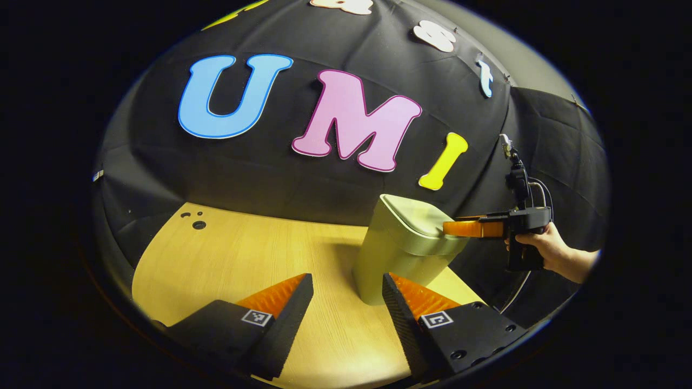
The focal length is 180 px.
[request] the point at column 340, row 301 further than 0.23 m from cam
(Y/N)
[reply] Y
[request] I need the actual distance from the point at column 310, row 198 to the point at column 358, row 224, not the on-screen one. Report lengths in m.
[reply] The real-world distance between the point at column 310, row 198 and the point at column 358, row 224 is approximately 0.238 m.
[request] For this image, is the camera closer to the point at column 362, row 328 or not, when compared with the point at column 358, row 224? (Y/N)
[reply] Y
